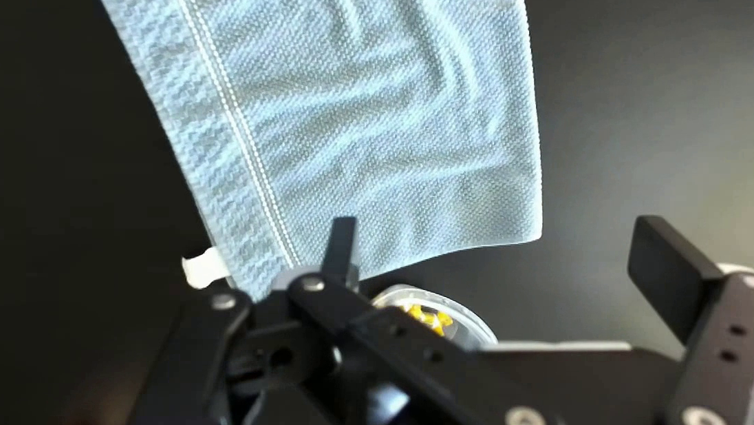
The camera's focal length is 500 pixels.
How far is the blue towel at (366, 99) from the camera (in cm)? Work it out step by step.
Real size ≈ 34.8 cm
Opposite edges: (161, 121), (532, 83)
Size in the image = √((532 − 161)² + (121 − 83)²) = 373 px
Depth = focal length × real size ÷ size in the image = 500 × 34.8 ÷ 373 = 46.6 cm
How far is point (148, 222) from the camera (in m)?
0.484
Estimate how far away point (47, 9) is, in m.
0.407
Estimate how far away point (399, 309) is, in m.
0.100
